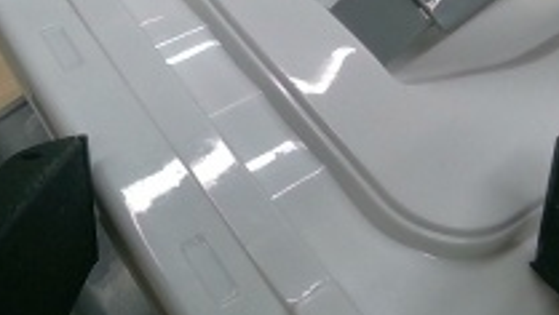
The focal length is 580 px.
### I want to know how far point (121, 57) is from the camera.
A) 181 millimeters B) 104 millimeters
B)

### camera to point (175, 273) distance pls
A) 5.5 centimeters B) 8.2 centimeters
B)

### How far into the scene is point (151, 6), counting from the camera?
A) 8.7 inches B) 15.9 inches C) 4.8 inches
C)

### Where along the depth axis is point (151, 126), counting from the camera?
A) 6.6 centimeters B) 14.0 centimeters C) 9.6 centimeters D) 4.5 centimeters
C)

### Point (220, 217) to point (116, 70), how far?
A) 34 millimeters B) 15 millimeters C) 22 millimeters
A)

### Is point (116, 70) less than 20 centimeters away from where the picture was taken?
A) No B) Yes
B)

